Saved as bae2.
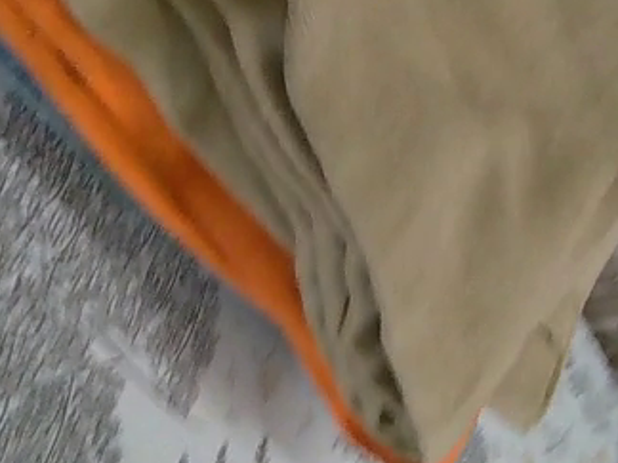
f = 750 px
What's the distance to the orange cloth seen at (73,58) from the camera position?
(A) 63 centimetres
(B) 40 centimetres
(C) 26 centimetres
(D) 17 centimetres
(D)
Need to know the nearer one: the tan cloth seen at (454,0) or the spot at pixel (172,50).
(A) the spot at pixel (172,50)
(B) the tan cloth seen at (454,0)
(A)
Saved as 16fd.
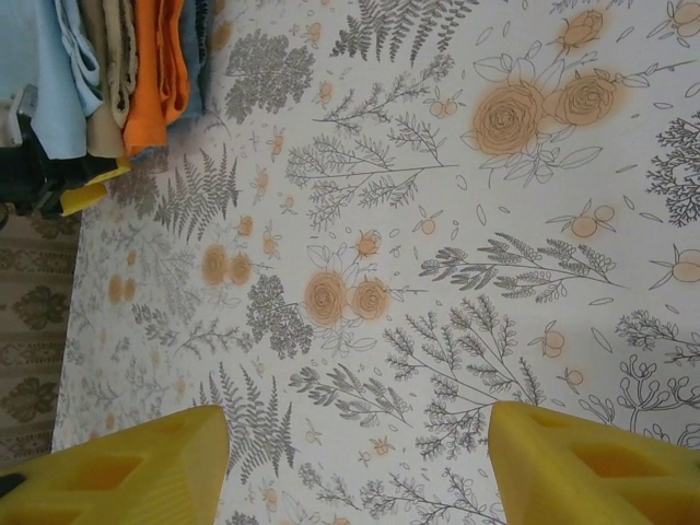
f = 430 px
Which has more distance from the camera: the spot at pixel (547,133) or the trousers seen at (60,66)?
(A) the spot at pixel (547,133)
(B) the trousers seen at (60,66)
(B)
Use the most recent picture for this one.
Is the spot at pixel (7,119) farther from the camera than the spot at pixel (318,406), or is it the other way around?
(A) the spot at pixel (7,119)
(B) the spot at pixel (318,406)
(A)
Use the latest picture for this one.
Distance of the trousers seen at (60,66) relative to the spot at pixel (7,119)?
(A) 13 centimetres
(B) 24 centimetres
(A)
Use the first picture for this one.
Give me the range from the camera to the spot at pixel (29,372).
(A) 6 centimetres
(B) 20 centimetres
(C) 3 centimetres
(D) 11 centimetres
(B)
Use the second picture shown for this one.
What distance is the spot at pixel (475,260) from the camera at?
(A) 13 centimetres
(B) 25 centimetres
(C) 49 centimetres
(B)
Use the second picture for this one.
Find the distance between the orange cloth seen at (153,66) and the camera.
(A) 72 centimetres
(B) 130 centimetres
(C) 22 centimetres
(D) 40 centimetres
(D)
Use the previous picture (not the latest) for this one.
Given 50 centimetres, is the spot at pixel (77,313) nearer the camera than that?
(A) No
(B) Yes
(B)
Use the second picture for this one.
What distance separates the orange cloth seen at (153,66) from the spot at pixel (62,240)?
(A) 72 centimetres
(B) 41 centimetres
(B)
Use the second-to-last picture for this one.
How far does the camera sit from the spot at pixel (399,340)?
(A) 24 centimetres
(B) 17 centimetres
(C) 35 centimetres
(B)
